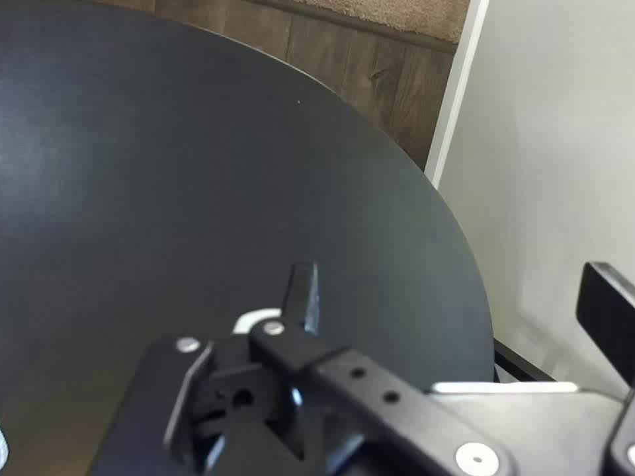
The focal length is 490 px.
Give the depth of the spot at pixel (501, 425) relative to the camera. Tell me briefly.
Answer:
About 84 mm from the camera.
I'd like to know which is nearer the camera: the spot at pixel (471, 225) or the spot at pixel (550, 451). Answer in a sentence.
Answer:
The spot at pixel (550, 451) is closer to the camera.
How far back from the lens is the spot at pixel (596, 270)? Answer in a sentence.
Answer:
It's about 143 mm away.
